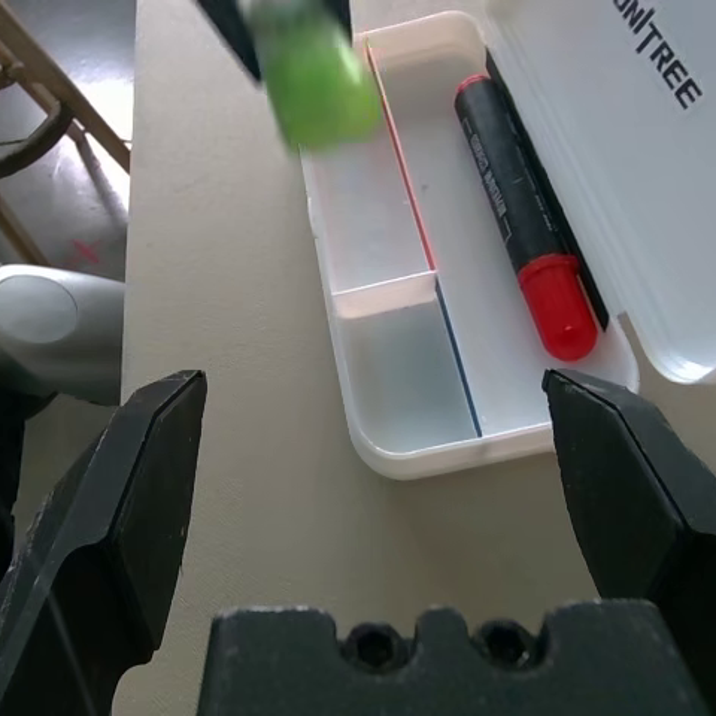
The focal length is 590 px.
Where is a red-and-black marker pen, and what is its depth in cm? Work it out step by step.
Position in the image: (545, 269)
Edge pixels: (498, 228), (546, 210)
Size in the image = √((546 - 498)² + (228 - 210)²) = 51 px
Actual size ≈ 1.6 cm
Distance from the camera = focal length × actual size / size in the image = 590 × 1.6 / 51 = 18.5 cm
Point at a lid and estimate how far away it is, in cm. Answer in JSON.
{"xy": [669, 112], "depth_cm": 16.1}
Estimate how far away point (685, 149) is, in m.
0.155
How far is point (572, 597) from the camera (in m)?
0.157
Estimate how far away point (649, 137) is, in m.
0.168
